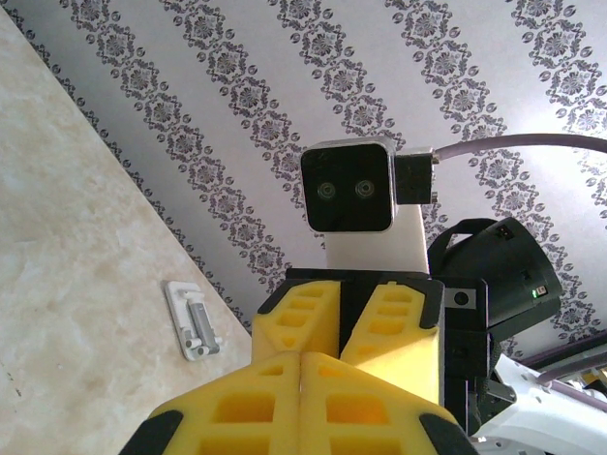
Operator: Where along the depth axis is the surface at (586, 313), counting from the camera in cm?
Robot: Approx. 65.3 centimeters
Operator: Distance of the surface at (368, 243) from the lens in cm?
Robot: Approx. 18.4 centimeters
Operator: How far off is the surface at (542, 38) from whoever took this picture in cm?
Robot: Approx. 52.9 centimeters
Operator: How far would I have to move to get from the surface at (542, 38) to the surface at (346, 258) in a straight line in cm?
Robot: Approx. 53.5 centimeters
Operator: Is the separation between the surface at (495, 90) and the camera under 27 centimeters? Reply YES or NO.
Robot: NO
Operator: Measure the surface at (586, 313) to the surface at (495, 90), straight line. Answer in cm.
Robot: Approx. 41.5 centimeters
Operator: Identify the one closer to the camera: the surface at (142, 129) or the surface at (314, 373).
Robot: The surface at (314, 373)
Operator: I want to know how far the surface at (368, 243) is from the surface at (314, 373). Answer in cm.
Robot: Approx. 11.2 centimeters
